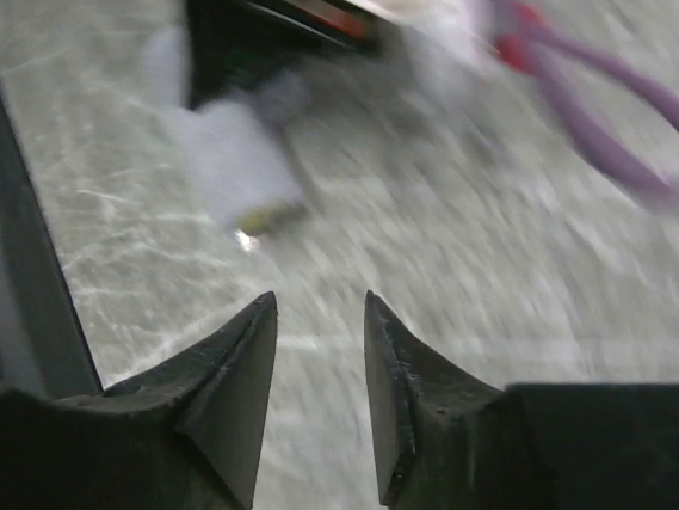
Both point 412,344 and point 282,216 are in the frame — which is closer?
point 412,344

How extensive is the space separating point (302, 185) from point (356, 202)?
0.126 feet

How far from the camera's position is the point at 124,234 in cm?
33.0

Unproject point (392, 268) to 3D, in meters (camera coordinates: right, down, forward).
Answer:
(0.035, 0.009, 0.312)

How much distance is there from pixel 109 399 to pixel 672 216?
0.337 metres

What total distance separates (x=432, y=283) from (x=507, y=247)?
0.176 feet

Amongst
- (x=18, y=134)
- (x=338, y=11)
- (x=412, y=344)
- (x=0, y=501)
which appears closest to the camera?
(x=0, y=501)

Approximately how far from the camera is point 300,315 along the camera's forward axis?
318mm

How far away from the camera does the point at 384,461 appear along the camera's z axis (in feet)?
0.324

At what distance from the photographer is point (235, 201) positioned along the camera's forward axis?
1.058ft

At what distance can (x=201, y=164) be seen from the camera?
32.6 cm

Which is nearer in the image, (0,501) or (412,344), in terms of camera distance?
(0,501)

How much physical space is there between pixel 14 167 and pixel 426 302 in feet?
1.024

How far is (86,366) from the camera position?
1.088ft

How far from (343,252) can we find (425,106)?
0.111 meters

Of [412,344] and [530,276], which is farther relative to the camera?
[530,276]

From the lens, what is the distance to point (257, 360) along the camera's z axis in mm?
123

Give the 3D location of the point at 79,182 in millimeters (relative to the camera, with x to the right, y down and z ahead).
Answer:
(-188, -53, 334)

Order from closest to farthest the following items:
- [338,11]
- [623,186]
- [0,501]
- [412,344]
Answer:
[0,501] → [412,344] → [338,11] → [623,186]

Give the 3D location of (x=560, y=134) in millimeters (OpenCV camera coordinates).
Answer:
(143, -78, 302)

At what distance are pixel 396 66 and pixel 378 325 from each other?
24.4 centimetres

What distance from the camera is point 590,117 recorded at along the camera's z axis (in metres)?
0.300

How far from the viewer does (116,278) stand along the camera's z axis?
331mm
